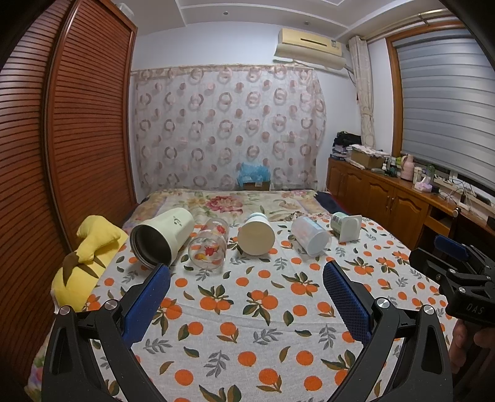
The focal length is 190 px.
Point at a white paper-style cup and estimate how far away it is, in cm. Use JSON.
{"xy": [256, 235], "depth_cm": 35.0}
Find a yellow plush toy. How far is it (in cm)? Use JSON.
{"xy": [93, 247], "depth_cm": 42.7}
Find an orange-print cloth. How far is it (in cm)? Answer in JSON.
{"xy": [256, 328], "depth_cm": 21.3}
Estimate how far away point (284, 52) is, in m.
1.591
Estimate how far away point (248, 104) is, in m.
1.941
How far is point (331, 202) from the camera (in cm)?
138.8
